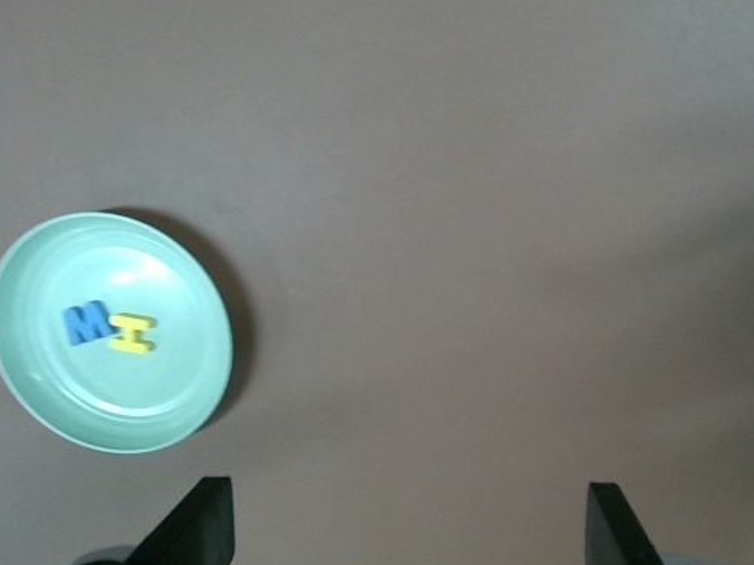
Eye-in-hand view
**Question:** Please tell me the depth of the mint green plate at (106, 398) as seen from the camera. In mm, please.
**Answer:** 506 mm.

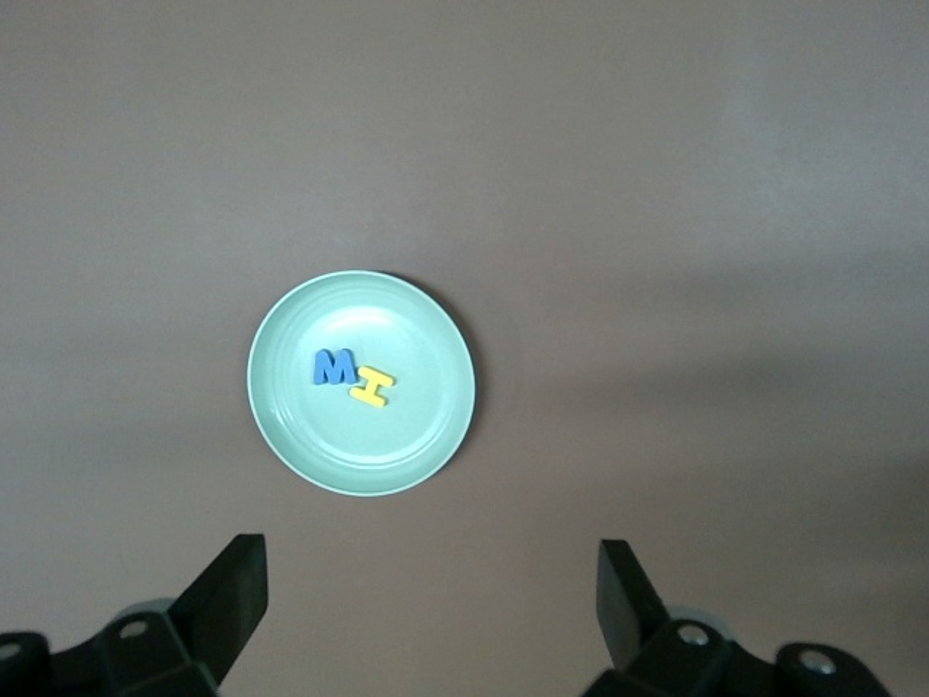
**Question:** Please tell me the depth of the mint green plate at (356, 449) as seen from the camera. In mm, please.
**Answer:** 516 mm.

